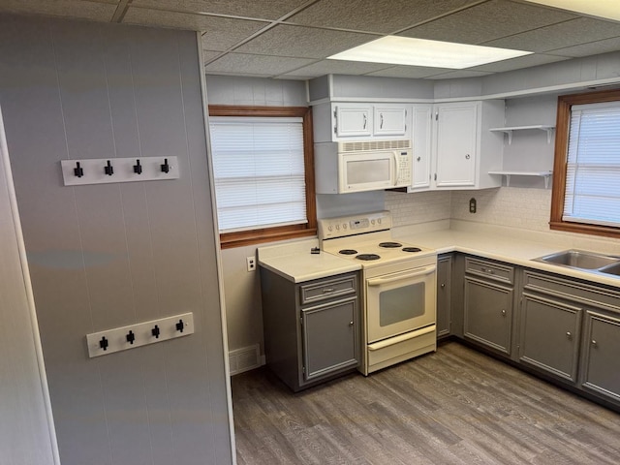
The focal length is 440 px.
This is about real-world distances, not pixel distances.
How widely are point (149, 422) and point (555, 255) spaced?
3040 millimetres

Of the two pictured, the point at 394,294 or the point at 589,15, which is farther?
the point at 394,294

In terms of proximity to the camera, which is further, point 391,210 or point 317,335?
point 391,210

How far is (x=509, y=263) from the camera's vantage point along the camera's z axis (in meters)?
3.32

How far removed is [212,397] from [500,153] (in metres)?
3.23

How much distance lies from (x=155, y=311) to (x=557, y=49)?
2.78 metres

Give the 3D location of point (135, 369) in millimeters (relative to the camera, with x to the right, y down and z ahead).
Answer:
(-794, 623, 1982)

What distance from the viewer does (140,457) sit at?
2037 mm

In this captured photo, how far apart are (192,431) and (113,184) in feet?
4.07

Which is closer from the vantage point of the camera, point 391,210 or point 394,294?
point 394,294

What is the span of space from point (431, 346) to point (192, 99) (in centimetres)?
284

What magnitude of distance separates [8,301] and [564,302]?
3.30 m

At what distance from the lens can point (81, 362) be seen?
1.86 meters

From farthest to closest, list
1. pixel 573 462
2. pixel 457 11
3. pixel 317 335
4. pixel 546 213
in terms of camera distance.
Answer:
1. pixel 546 213
2. pixel 317 335
3. pixel 573 462
4. pixel 457 11

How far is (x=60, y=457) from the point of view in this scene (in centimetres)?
186

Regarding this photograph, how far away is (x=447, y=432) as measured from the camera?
8.93ft

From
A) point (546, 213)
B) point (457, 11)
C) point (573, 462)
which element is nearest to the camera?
point (457, 11)

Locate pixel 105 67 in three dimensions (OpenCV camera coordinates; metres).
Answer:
(-0.82, -0.66, 1.76)

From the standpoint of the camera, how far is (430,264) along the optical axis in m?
3.58

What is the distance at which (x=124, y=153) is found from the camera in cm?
184

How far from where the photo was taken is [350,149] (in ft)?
11.1

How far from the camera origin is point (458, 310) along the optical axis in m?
3.83

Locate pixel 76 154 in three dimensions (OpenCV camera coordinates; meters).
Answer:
(-0.94, -0.31, 1.75)
